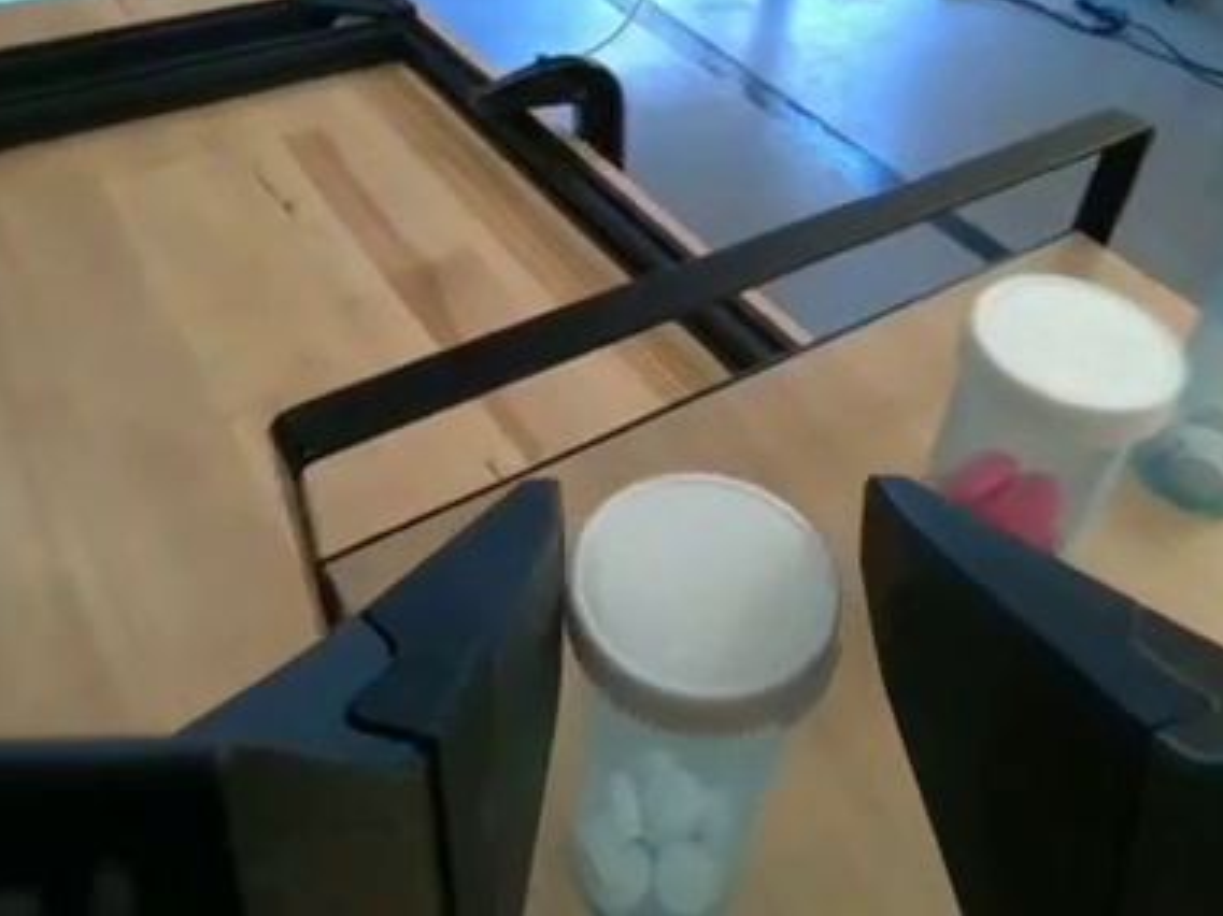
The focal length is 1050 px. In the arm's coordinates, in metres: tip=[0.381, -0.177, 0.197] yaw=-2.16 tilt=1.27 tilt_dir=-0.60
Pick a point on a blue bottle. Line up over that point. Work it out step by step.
Blue bottle: at (698, 672)
Going straight down, the gripper lands at: (733, 518)
Offset right in the picture ≈ -0.005 m
Offset up in the picture ≈ -0.020 m
Picture right, in the arm's axes = (cos(yaw), sin(yaw)) = (cos(-2.16), sin(-2.16)) = (-0.556, -0.831)
Picture up, in the arm's axes = (-sin(yaw), cos(yaw)) = (0.831, -0.556)
Move = offset right × picture right + offset up × picture up = -0.005 × (-0.556, -0.831) + (-0.020) × (0.831, -0.556) = (-0.014, 0.015) m
Goal = tip + move = (0.381, -0.177) + (-0.014, 0.015) = (0.367, -0.162) m
Length of the move = √((-0.014)² + 0.015²) = 0.021 m
Already lined up (within 0.02 m)? 0.021 ≥ 0.02, so no
